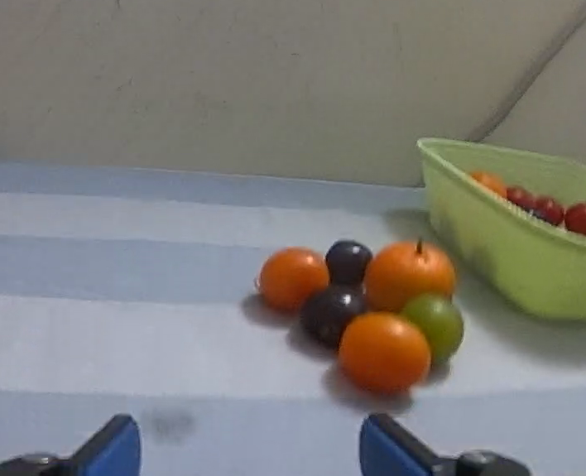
farther from camera: the spot at pixel x=33, y=429 or the spot at pixel x=131, y=125?
Answer:
spot at pixel x=131, y=125
How distant is the spot at pixel x=264, y=271 from the spot at pixel x=138, y=128, in cm? Digits only.
Answer:
18.9
If you measured straight from the spot at pixel x=131, y=125 to the spot at pixel x=357, y=29 with a ruler, what would you get, in cm? Digits only.
Answer:
16.9
I want to know how far the spot at pixel x=295, y=338 is from the spot at pixel x=179, y=180. I need it in cm. Digits only.
Answer:
18.5
Which is further into the scene, the spot at pixel x=138, y=128 or the spot at pixel x=295, y=338?
Answer:
spot at pixel x=138, y=128
How far into the scene is the spot at pixel x=357, y=29, counting from the camera, in cm? Digits only.
Answer:
41.2
Say the depth of the spot at pixel x=264, y=271. I need it in cm. Digits only.
Answer:
26.1
The spot at pixel x=179, y=180 — depth, in cm? Digits only.
Answer:
39.9
